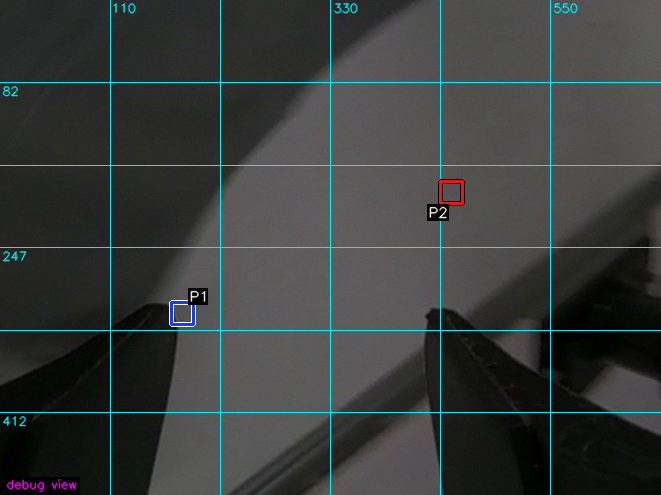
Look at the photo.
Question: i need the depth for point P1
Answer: 0.273 metres.

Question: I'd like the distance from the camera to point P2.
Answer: 0.387 metres.

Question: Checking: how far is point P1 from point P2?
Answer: 0.179 metres.

